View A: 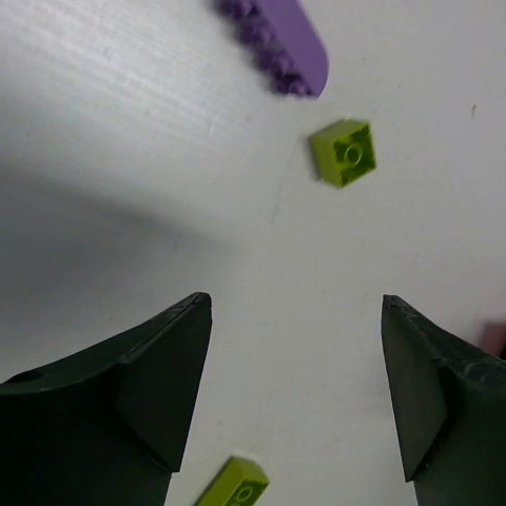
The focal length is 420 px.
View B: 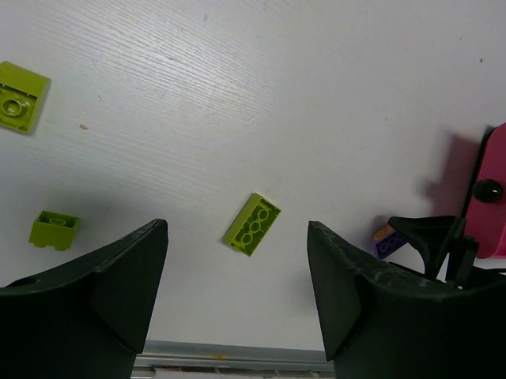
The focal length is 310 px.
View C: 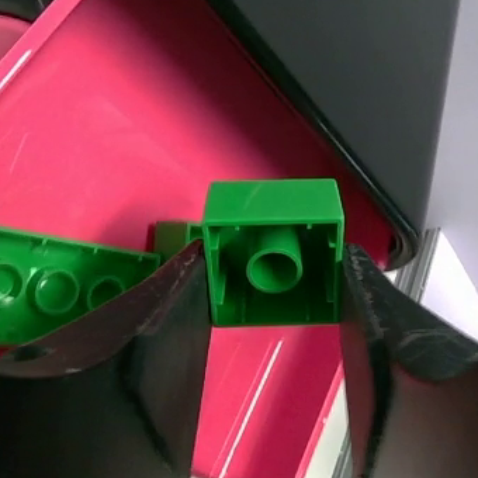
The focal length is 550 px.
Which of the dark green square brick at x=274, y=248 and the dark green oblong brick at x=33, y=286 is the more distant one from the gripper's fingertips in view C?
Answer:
the dark green oblong brick
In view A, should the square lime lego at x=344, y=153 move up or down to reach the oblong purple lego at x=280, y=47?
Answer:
up
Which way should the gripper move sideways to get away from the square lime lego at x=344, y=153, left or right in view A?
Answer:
left
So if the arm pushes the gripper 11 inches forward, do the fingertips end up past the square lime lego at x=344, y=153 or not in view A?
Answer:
yes
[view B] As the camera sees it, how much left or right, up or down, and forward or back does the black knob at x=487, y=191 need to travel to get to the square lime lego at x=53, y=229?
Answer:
left: 18.1 inches, then down: 1.3 inches, then back: 4.7 inches
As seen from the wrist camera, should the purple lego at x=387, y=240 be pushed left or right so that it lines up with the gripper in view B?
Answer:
left
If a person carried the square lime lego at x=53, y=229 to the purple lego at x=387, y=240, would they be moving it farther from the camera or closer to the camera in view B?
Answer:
farther
